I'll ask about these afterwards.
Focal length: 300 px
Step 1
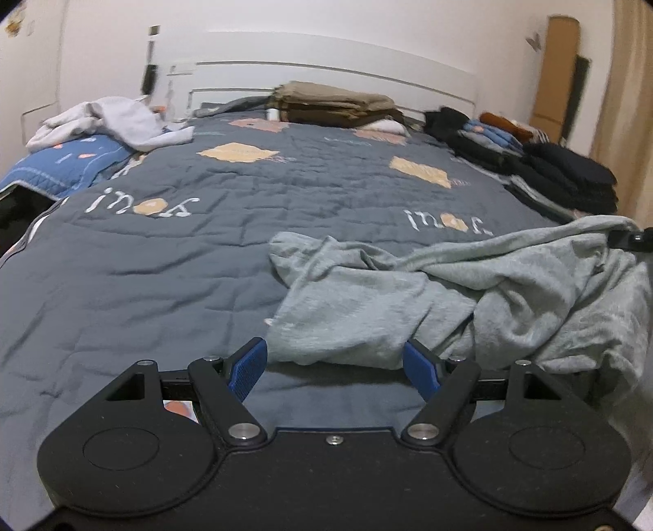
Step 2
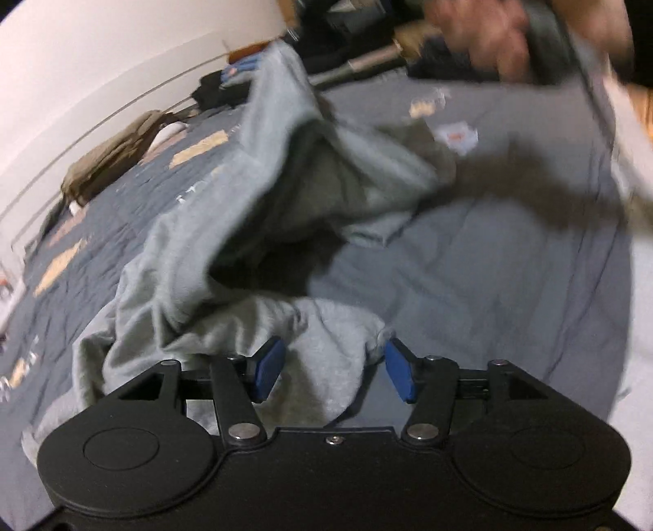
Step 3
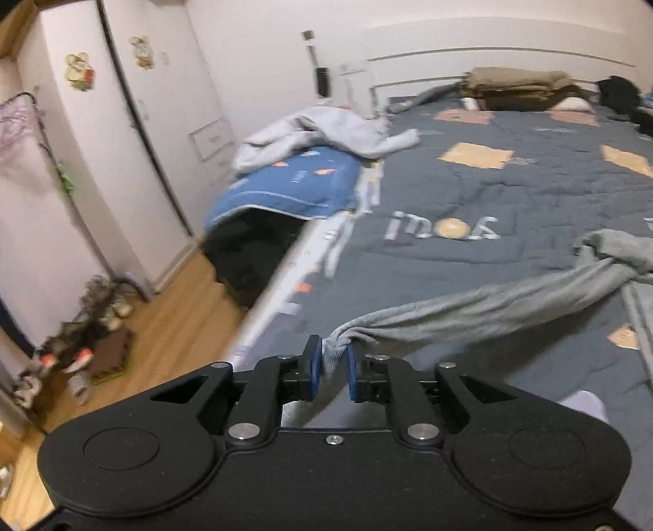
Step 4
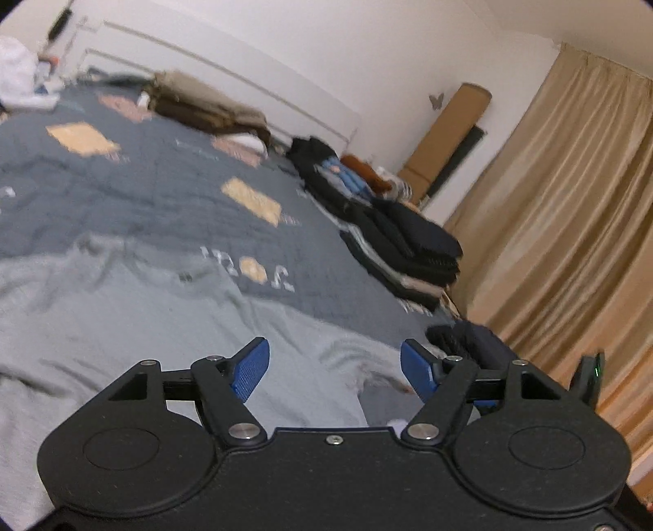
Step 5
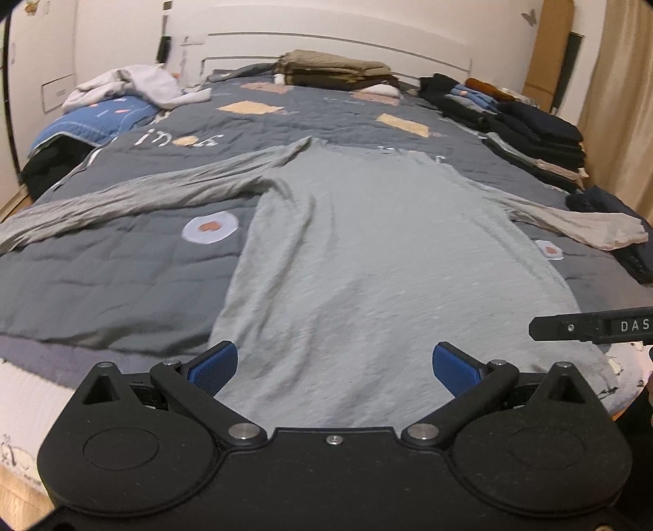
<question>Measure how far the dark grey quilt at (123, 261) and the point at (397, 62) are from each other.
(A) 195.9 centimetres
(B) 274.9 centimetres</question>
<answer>(A) 195.9 centimetres</answer>
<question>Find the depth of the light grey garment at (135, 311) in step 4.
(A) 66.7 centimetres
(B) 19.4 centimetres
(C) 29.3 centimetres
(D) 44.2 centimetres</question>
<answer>(C) 29.3 centimetres</answer>
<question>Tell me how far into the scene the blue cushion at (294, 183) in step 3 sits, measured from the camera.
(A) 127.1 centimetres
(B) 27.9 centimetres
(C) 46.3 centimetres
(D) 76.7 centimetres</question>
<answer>(D) 76.7 centimetres</answer>
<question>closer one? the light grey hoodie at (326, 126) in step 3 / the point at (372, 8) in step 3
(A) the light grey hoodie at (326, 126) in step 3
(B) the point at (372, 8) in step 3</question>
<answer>(A) the light grey hoodie at (326, 126) in step 3</answer>
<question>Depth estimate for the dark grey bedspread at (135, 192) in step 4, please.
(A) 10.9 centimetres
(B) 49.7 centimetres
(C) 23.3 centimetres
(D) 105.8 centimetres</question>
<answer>(B) 49.7 centimetres</answer>
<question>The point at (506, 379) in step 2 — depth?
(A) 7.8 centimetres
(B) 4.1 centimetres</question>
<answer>(A) 7.8 centimetres</answer>
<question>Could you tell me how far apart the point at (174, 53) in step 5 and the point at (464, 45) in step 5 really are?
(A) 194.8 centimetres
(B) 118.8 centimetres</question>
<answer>(A) 194.8 centimetres</answer>
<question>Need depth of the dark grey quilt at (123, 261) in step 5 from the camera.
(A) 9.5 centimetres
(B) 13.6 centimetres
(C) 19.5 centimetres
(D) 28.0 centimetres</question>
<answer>(D) 28.0 centimetres</answer>
